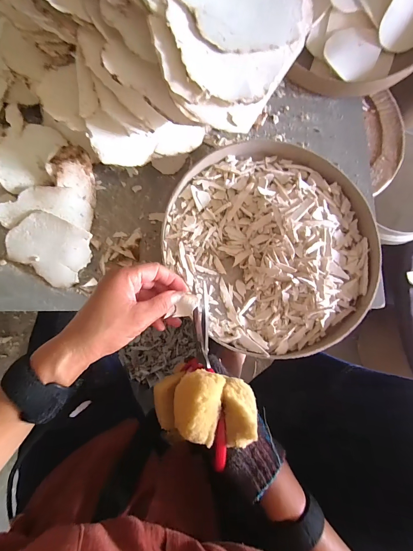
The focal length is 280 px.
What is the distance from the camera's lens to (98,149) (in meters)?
0.330

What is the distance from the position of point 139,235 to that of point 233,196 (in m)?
0.151

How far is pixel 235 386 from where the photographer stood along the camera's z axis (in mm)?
268

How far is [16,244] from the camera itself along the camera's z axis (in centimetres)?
36.8

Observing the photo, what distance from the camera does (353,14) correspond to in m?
0.431

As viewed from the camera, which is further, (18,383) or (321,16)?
(321,16)

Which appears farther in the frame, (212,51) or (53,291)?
(53,291)

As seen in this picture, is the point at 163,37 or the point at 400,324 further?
the point at 400,324

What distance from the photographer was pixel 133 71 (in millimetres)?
278

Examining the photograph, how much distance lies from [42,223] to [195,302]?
0.780 ft

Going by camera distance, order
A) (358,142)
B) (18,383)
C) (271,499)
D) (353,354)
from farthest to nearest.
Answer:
(353,354), (358,142), (271,499), (18,383)

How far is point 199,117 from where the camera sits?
11.12 inches

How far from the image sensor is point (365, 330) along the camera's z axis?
2.906 ft

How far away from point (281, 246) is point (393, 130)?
1.103ft

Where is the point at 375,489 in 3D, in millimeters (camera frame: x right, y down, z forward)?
(203, 258, 334)

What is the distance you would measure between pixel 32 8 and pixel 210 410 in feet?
1.443

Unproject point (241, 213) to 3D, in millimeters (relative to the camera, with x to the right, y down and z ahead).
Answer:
(51, -90, 406)

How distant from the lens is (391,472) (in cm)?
32.5

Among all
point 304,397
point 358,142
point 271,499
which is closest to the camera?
point 271,499

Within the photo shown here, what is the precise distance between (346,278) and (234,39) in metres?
0.313

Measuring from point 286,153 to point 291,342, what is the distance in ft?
0.936

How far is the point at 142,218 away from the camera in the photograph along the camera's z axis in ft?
1.336

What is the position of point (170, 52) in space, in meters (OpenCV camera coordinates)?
(-0.034, -0.208, 0.259)
